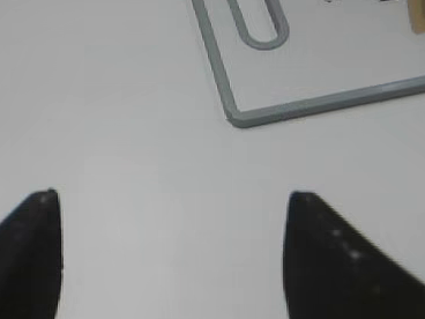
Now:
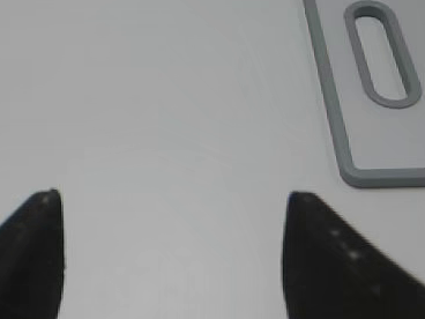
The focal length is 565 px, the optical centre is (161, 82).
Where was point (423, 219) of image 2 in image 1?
[299, 146]
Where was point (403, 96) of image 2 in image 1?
[274, 37]
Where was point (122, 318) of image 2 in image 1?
hidden
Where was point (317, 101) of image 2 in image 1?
[199, 51]
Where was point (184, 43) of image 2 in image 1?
[67, 10]
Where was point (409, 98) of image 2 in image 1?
[279, 38]
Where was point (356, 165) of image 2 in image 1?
[239, 108]
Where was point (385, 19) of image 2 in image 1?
out of view
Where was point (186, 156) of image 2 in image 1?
[85, 124]
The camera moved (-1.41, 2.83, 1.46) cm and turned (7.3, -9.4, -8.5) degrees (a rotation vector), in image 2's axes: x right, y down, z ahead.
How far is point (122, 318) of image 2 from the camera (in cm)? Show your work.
In image 1: hidden, so can't triangulate
Estimated depth ≈ 33.9 cm
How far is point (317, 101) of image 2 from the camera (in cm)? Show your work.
In image 1: (199, 51)
Lens distortion: small
Without the rotation = (199, 51) rotated by (-7.3, 9.4, 8.5) degrees = (293, 136)
Shift in y = 136 - 101 = 35 px
Pixels from centre = 136 - 82 = 54 px
Depth = (focal length · move down - pixels from centre · move ahead) / shift = (565 · 2.83 - 54 · 1.46) / 35 = (1598.95 - 78.84) / 35 = 1520.11 / 35 = 43.4 cm
